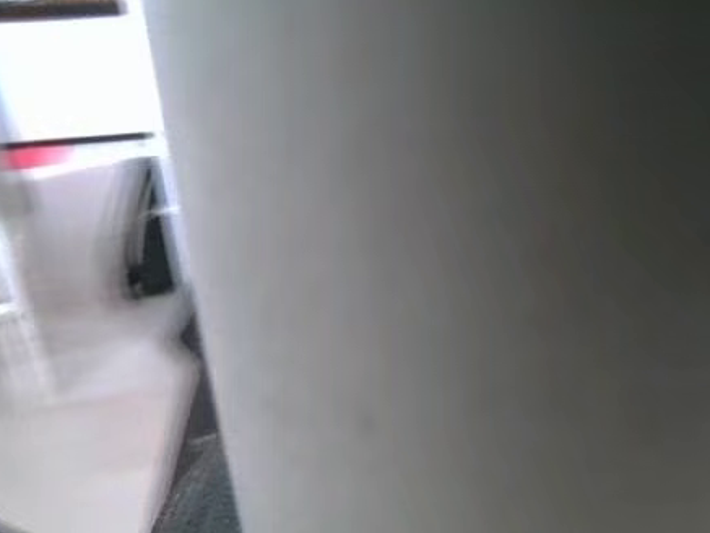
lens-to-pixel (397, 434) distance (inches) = 2
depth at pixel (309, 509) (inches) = 2
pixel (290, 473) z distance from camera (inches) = 2
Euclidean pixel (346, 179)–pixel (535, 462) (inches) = 1
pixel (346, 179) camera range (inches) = 2
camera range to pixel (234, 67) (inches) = 2
